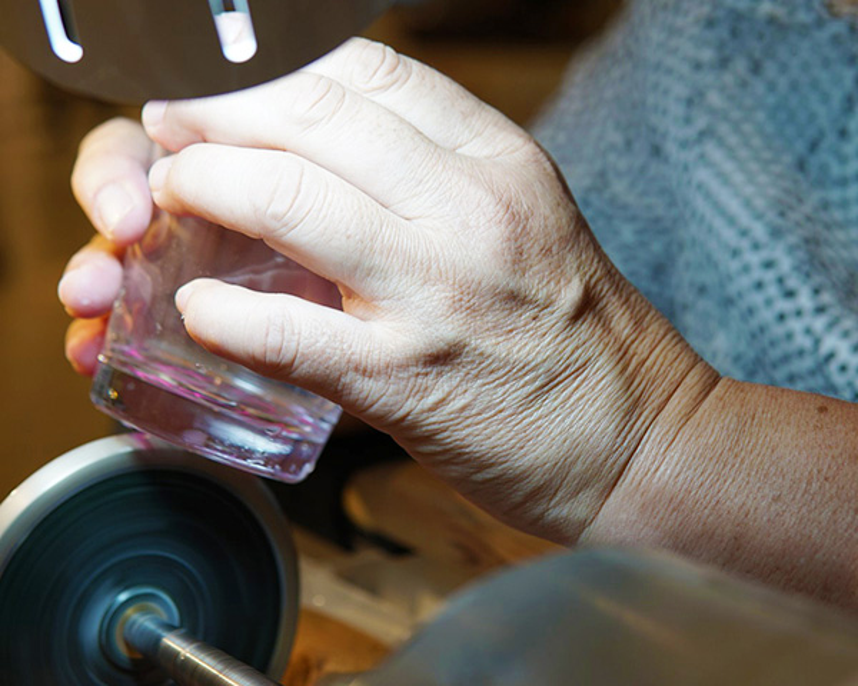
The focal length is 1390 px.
Q: Estimate the true distance between the point at column 158, row 270 and the pink glass tumbler located at column 198, row 376. No need to be exact.
A: 3 centimeters
Q: Can you tell how far the point at column 798, row 415 is from the camera? No need to be exact.
A: 36 centimeters
Q: what depth is the pink glass tumbler at
No need to be exact.
A: 37 centimeters
Q: Compute the depth of the point at column 158, row 270 in camera coordinates. No need to be exact.
A: 37 centimeters
Q: Estimate how far from the lens the point at column 170, row 372 is. No need to be exact.
A: 37 centimeters
